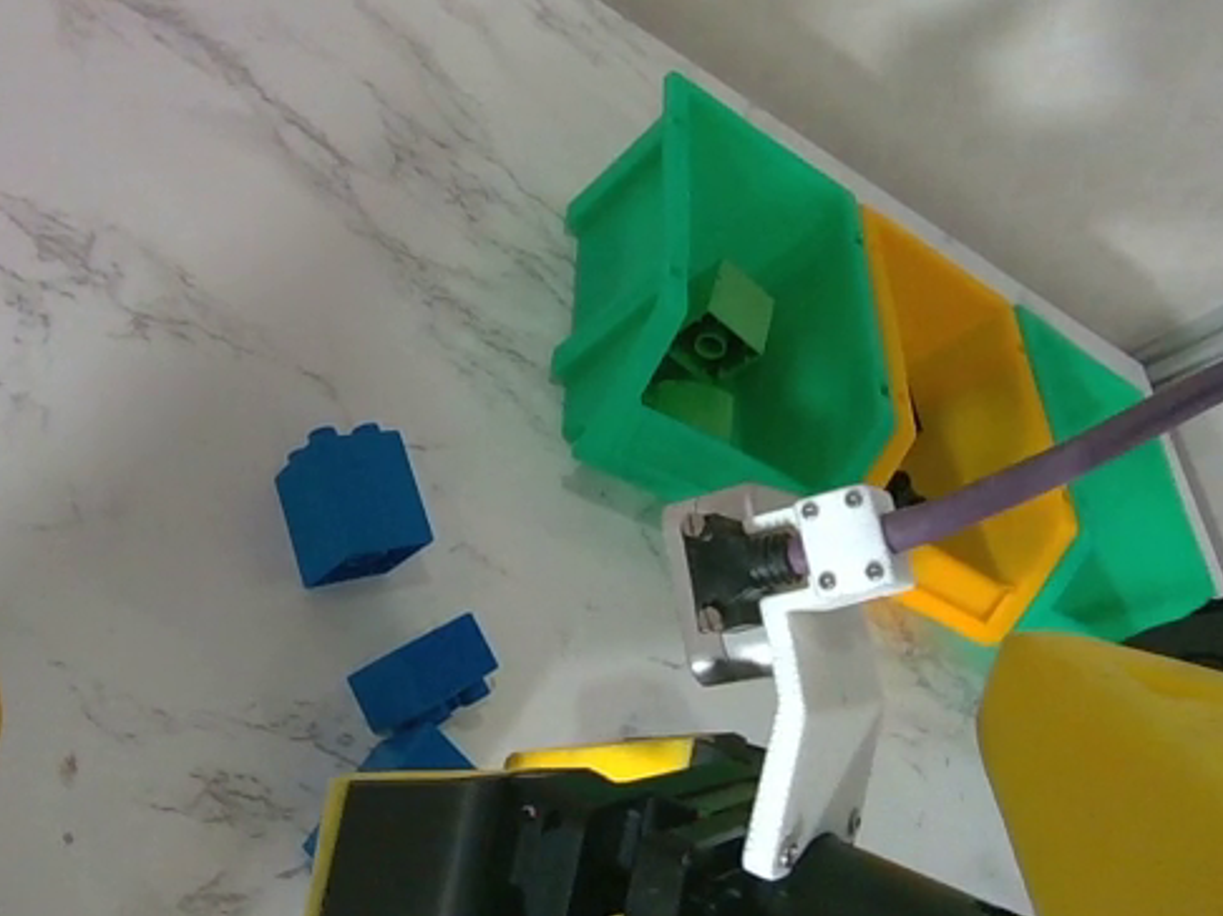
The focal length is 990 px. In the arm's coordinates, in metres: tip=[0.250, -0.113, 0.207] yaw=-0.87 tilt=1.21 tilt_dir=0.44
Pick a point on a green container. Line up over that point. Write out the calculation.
Green container: pixel (708, 197)
Where the gripper would land: (20, 888)
Error right in the picture ≈ 0.220 m
Error up in the picture ≈ 0.310 m
Picture right, in the arm's axes = (cos(yaw), sin(yaw)) = (cos(-0.87), sin(-0.87)) = (0.645, -0.764)
Picture up, in the arm's axes = (-sin(yaw), cos(yaw)) = (0.764, 0.645)
Move = error right × picture right + error up × picture up = 0.220 × (0.645, -0.764) + 0.310 × (0.764, 0.645) = (0.379, 0.032) m
Goal = tip + move = (0.250, -0.113) + (0.379, 0.032) = (0.629, -0.081) m
Length of the move = √(0.379² + 0.032²) = 0.380 m
Lined up already (within 0.02 m)? 0.380 ≥ 0.02, so no
